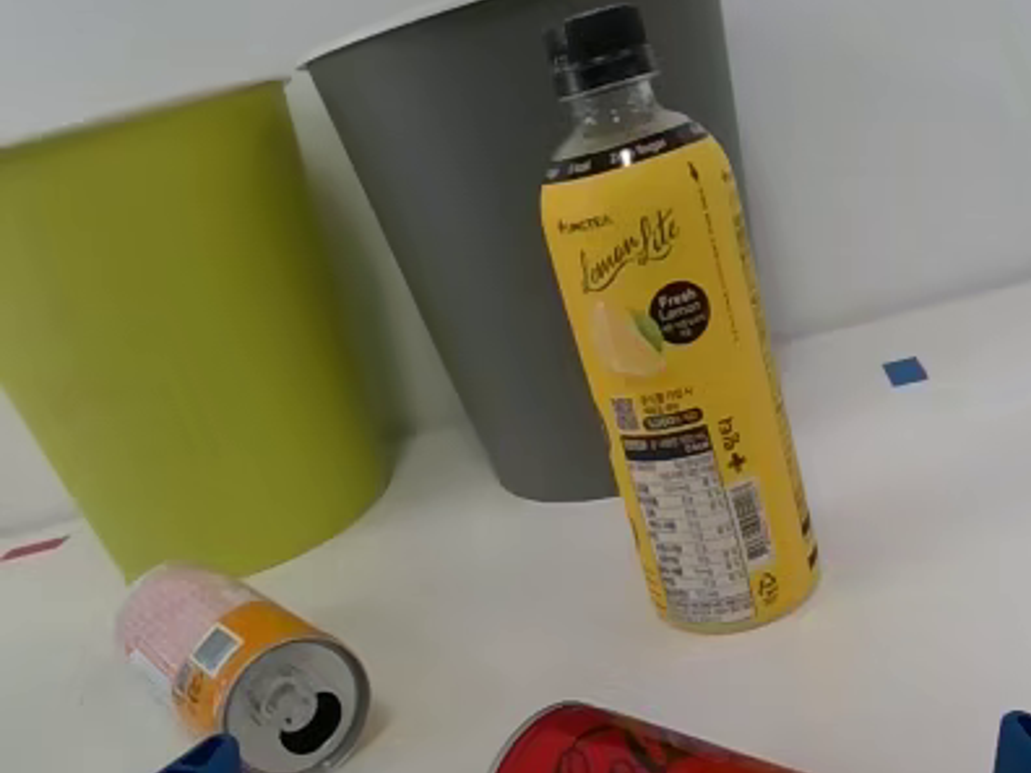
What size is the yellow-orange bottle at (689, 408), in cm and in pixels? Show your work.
Actual size: about 20.5 cm
Opposite edges: (590, 11), (744, 624)
Apparent size = sqrt((744 - 590)^2 + (624 - 11)^2) = 632 px
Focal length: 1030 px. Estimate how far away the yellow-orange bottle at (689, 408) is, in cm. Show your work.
Distance from the camera = focal length * actual size / apparent size = 1030 * 20.5 / 632 = 33.4 cm
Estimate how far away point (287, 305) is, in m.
0.53
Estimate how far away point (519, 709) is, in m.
0.35
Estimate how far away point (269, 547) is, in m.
0.54
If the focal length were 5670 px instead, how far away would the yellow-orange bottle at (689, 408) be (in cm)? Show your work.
Distance from the camera = focal length * actual size / apparent size = 5670 * 20.5 / 632 = 183.9 cm
